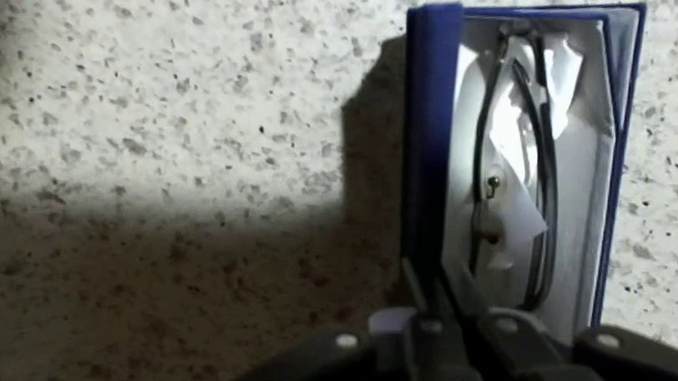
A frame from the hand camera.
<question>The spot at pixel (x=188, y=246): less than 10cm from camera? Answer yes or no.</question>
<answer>No</answer>
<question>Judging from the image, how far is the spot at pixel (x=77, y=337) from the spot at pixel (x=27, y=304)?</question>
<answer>About 2.7cm</answer>
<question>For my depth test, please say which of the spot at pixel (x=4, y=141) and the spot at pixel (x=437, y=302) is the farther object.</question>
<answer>The spot at pixel (x=4, y=141)</answer>
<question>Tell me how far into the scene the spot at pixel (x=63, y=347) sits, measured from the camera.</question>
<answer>About 28.0cm</answer>
